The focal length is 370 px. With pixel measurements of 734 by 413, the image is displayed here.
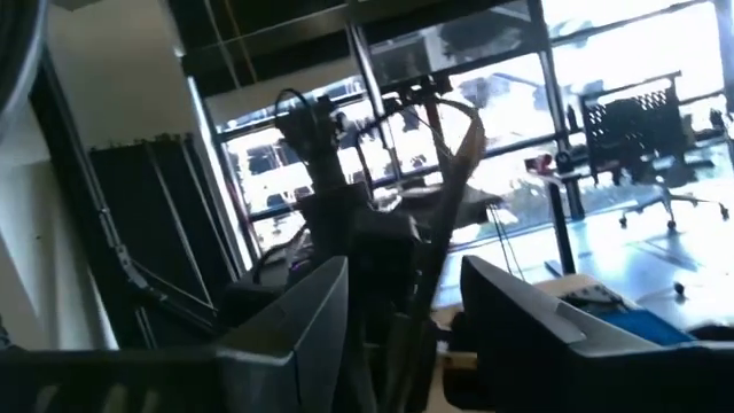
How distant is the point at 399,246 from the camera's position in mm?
233

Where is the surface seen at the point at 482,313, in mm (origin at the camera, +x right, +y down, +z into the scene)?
(26, 26, 89)

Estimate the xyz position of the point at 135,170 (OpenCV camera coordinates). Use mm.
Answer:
(-1888, -284, 2922)

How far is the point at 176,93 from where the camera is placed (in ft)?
9.54

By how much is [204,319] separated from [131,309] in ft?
0.34

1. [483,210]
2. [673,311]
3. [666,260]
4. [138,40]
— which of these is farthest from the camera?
[138,40]

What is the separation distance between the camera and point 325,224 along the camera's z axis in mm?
314

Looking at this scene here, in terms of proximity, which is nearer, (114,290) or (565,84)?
(114,290)

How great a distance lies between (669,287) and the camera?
200.4 cm

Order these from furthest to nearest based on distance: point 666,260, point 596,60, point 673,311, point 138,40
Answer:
point 596,60 → point 138,40 → point 666,260 → point 673,311

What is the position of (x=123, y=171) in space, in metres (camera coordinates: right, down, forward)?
(-1.985, -0.274, 2.915)

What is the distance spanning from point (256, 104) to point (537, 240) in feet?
8.83

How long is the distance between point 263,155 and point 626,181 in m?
3.12

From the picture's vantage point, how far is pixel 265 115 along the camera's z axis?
10.335 ft

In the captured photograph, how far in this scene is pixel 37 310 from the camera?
7.199ft

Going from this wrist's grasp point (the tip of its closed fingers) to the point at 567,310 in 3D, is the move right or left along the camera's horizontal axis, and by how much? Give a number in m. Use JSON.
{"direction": "right", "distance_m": 0.026}

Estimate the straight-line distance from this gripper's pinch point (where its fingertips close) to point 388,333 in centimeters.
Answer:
13.4

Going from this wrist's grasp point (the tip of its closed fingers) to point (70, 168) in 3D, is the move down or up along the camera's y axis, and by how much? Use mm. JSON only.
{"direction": "up", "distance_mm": 72}

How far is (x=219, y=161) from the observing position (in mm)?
3355

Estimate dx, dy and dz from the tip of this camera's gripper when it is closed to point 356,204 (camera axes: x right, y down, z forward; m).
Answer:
(-0.025, -0.020, 0.199)

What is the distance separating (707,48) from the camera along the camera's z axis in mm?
2951

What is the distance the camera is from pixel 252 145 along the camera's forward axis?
3357 mm

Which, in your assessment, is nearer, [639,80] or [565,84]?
[639,80]

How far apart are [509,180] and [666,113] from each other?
4.899 ft

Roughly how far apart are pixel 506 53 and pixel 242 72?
2252 mm

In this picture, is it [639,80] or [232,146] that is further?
[232,146]

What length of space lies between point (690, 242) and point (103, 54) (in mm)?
4400
